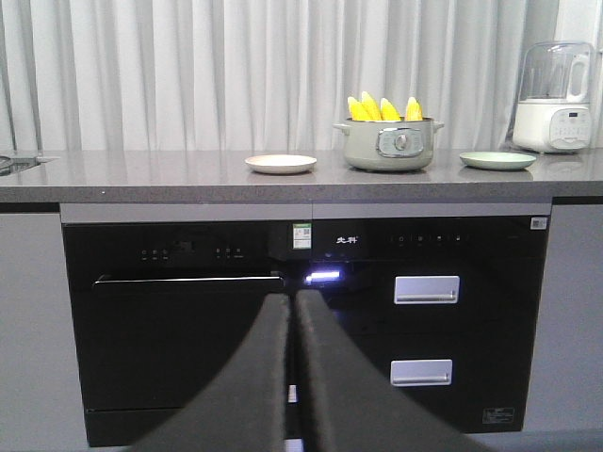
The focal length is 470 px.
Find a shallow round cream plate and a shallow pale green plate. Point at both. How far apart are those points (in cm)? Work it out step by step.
Shallow round cream plate: at (280, 163), depth ≈ 130.0 cm
Shallow pale green plate: at (497, 161), depth ≈ 124.2 cm
Difference across the image ≈ 57.3 cm
Depth difference = 130.0 − 124.2 = 5.8 cm
Distance = √(difference across the image² + depth difference²) = √(57.3² + 5.8²) = 57.6 cm
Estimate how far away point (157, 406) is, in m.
1.220
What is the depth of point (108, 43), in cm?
159.2
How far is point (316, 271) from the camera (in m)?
1.163
